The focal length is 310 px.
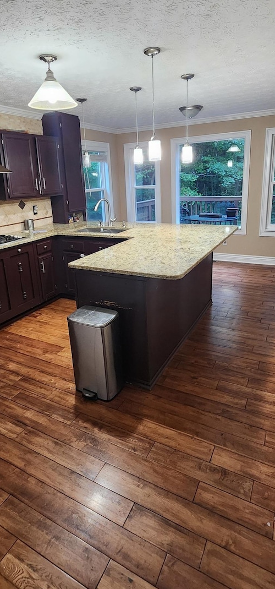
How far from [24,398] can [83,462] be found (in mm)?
773

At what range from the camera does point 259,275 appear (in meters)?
4.95

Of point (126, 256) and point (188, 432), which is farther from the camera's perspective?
point (126, 256)

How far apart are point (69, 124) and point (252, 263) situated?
380 centimetres

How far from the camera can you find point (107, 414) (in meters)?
2.21

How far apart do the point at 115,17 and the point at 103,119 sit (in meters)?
3.48

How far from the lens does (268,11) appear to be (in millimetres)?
1765

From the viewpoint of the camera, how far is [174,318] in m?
2.75

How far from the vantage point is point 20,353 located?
9.81 feet

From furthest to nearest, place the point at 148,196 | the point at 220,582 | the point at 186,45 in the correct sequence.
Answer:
the point at 148,196 > the point at 186,45 > the point at 220,582

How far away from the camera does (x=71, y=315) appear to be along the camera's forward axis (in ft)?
7.50

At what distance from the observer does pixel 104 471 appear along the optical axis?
1799 mm

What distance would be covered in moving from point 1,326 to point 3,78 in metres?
2.50

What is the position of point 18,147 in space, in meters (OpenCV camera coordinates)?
(-1.42, -1.76, 3.55)

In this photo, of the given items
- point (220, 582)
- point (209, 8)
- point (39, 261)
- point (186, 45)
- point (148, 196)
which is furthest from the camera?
point (148, 196)

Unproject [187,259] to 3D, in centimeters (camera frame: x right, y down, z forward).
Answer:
(36, -26, 225)

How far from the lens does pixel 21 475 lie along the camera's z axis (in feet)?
5.88

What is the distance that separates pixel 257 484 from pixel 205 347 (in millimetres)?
1344

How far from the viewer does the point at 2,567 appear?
1.39 m

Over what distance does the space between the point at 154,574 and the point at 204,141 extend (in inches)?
222

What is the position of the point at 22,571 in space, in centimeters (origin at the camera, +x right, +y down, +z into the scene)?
(-47, 111, 138)

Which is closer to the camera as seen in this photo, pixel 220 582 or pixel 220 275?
pixel 220 582

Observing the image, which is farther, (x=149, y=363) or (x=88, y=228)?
(x=88, y=228)
